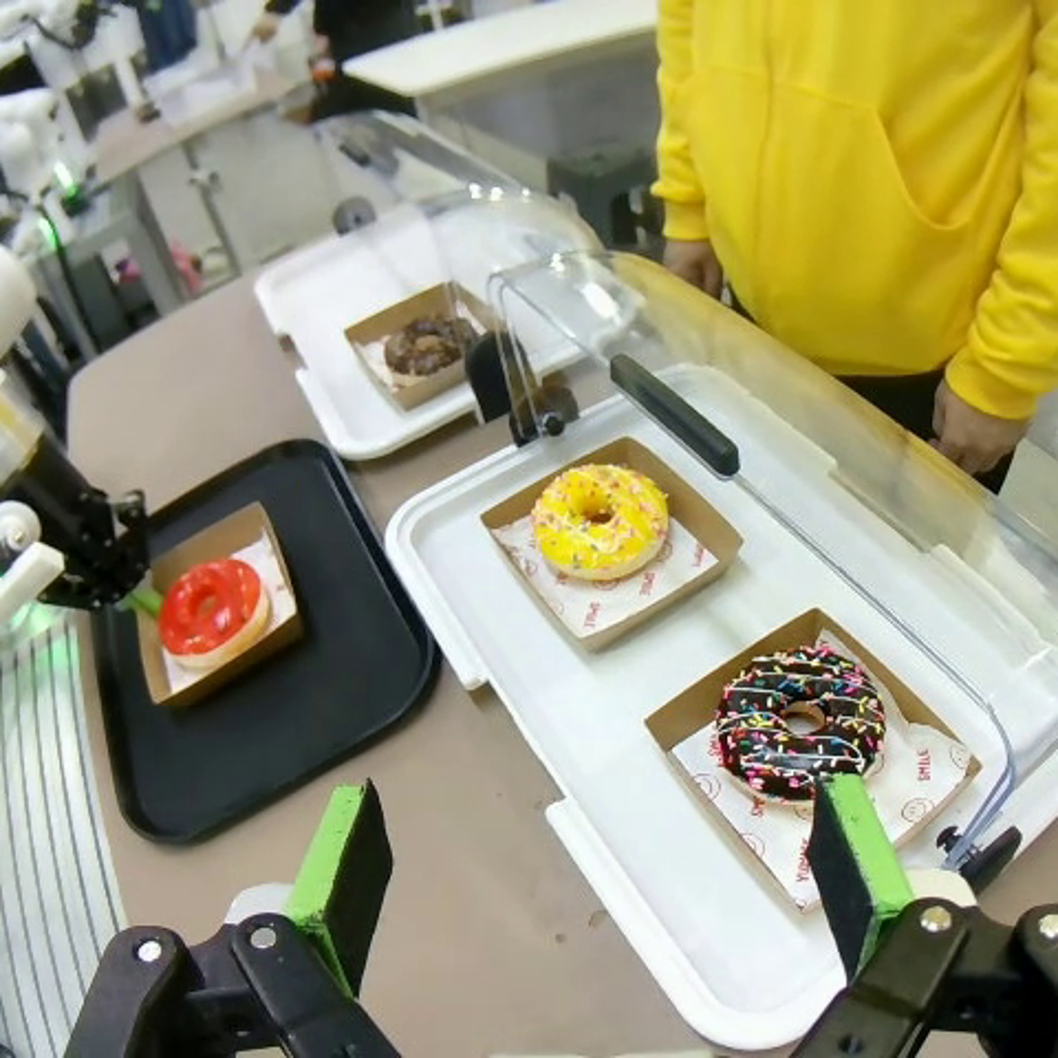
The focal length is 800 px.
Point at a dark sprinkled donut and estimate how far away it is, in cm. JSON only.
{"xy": [807, 682], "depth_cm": 45.7}
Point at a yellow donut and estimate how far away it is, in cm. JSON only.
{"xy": [600, 516], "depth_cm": 57.5}
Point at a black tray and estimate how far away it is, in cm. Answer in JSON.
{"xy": [199, 765], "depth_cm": 51.9}
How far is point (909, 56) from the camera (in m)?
0.426
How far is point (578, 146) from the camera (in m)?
2.198
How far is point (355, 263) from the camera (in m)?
0.943
